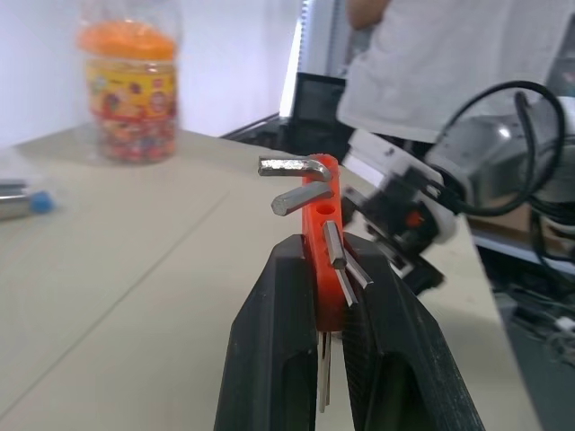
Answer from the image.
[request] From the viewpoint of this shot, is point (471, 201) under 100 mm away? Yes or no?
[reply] No.
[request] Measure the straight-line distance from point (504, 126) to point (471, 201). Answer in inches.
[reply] About 2.4 in.
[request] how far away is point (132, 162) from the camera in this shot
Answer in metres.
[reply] Depth: 0.601 m.
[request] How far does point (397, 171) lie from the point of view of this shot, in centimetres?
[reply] Estimated at 24.3 cm.
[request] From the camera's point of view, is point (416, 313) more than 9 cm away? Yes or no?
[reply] No.
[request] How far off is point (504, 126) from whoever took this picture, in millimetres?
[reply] 257 mm from the camera.
